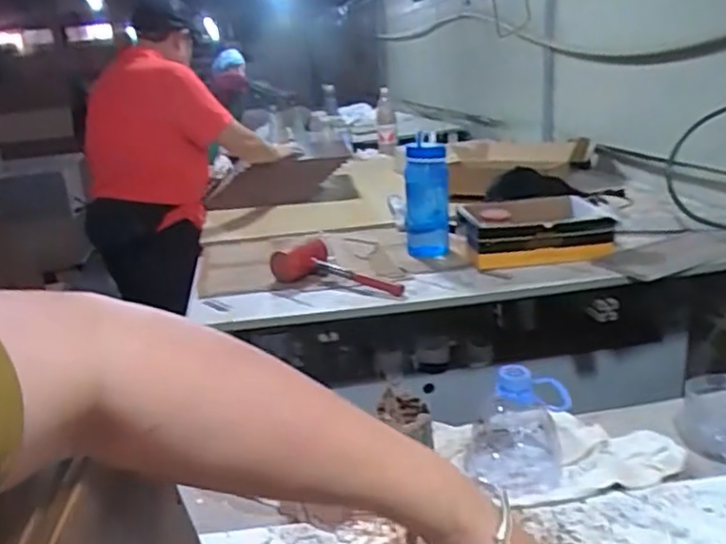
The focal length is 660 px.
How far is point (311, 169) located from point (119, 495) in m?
2.069

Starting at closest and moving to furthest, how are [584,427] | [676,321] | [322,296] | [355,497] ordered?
[355,497] < [584,427] < [322,296] < [676,321]

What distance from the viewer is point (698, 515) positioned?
649mm

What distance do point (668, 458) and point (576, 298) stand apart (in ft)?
2.450

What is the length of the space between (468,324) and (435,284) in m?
0.344

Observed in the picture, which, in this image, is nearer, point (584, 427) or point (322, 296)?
point (584, 427)

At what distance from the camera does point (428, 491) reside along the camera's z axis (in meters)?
0.334

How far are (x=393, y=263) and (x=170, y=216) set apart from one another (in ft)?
2.813

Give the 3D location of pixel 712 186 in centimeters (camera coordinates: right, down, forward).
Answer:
(86.1, -21.0, 166.3)

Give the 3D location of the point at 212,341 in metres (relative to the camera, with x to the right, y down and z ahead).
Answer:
(-0.071, 0.033, 0.305)

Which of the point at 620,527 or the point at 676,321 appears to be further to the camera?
the point at 676,321

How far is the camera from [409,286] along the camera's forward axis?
1.449 meters

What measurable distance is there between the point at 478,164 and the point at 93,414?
2.101 metres

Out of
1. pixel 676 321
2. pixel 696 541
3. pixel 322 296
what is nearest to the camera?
pixel 696 541

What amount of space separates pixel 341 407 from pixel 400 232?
1.485 meters

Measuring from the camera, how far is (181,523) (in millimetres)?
430

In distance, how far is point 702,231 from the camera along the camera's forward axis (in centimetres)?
155.9

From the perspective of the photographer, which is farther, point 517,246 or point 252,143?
point 252,143

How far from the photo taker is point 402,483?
32.5 centimetres

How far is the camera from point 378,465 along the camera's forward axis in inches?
12.57

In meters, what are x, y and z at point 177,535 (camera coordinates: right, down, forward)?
(-0.123, 0.175, 0.430)

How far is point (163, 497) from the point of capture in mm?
420

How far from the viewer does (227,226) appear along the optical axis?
2127 mm
